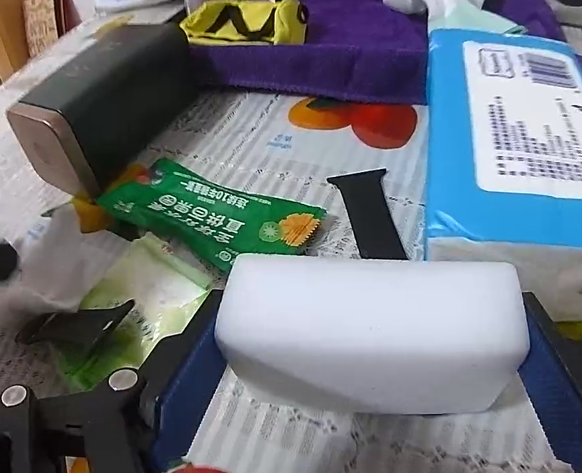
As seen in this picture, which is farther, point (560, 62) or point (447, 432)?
point (560, 62)

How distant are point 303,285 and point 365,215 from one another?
10.6 cm

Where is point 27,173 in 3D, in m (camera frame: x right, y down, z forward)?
(-0.211, -0.040, 0.276)

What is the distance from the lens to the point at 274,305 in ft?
0.345

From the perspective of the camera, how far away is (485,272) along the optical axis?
101mm

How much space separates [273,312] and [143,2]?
20.92 inches

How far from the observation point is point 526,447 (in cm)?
11.9

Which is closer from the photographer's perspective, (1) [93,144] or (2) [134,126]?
(1) [93,144]

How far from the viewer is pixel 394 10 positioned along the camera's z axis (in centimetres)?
34.3

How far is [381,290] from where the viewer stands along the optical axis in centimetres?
10.3

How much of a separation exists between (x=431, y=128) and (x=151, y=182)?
0.538ft

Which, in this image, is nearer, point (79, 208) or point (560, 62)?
point (560, 62)

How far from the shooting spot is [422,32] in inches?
11.96

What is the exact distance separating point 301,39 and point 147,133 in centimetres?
14.7

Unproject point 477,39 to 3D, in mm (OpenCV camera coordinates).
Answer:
(99, -107, 191)

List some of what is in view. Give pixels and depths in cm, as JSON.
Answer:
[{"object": "purple towel", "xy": [358, 33], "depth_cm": 32.7}, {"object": "yellow pouch", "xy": [243, 23], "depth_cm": 32.3}, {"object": "black strap", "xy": [371, 221], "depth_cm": 20.1}, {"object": "pale green wrapper", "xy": [142, 302], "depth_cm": 16.0}, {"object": "green snack packet", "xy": [216, 214], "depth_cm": 21.1}, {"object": "blue tissue pack", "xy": [526, 134], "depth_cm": 14.0}]

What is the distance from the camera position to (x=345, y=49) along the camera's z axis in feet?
0.799

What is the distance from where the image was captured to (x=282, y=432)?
0.471ft
